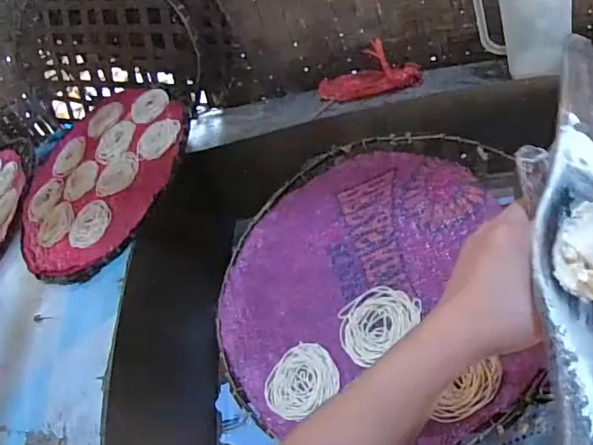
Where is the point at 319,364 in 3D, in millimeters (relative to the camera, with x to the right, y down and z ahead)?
(17, 138, 514)

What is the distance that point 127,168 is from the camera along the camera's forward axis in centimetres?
75.3

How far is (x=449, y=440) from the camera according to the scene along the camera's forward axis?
0.42m

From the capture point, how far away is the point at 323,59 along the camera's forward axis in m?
0.90

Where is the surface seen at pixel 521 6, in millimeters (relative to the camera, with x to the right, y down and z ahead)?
(323, -333, 708)

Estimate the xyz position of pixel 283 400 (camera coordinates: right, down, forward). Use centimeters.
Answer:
(-2.2, 17.2, 51.0)

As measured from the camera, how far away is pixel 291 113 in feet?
3.09

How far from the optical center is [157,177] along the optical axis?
71.3cm

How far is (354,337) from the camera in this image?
51.8 cm

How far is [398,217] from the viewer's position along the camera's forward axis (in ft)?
1.89

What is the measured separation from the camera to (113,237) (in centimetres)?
68.9

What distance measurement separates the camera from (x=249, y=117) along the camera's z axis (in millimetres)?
979
